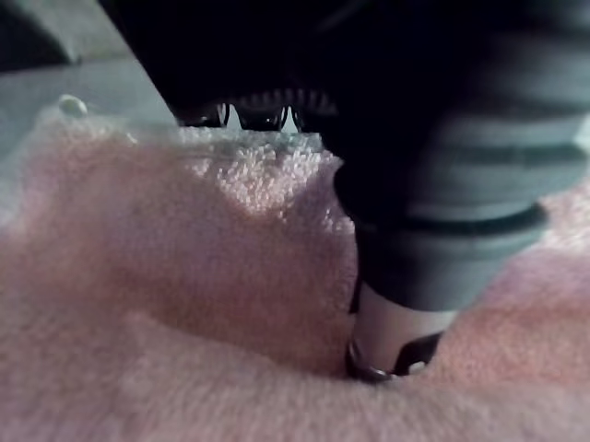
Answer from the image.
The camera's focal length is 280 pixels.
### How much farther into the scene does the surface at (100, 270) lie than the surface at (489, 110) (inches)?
3.0

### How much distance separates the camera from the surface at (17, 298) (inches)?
4.7

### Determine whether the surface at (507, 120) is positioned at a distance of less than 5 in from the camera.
Yes.

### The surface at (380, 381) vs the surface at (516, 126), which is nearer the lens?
surface at (516, 126)

